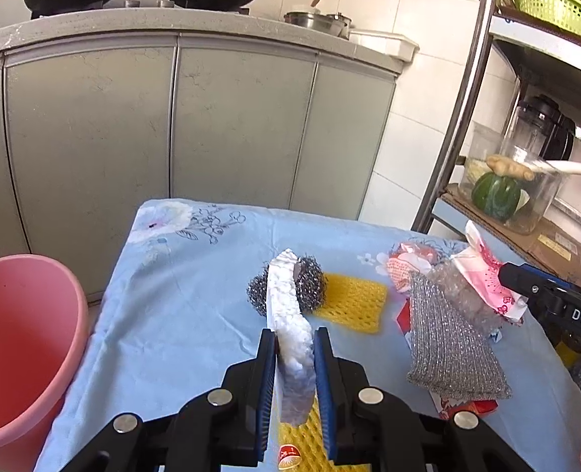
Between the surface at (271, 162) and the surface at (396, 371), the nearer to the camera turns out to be the surface at (396, 371).
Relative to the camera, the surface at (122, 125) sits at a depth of 23.6 inches.
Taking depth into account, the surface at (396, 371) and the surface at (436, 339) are 2.0 inches apart.
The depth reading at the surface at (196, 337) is 9.4 inches.
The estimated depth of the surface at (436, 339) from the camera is 8.5 inches.
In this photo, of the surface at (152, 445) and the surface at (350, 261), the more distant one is the surface at (350, 261).
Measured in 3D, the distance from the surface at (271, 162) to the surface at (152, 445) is 34.9 inches.
